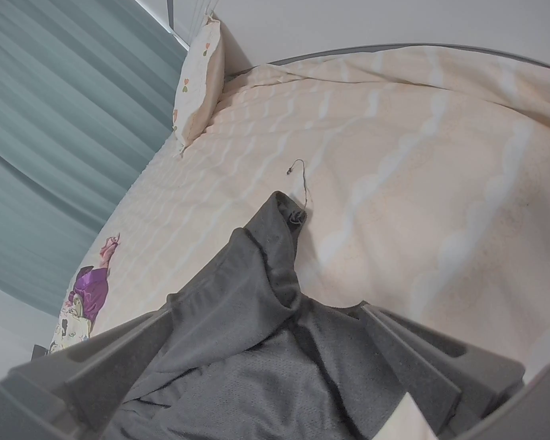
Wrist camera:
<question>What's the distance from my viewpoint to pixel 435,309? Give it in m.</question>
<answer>Around 0.093 metres</answer>
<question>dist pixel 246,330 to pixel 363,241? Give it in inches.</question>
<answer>Around 3.9 inches</answer>
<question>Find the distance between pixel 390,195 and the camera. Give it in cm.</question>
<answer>Around 13.9 centimetres</answer>
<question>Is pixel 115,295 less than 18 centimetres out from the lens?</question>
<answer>No</answer>
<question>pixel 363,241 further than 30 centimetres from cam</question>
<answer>No</answer>
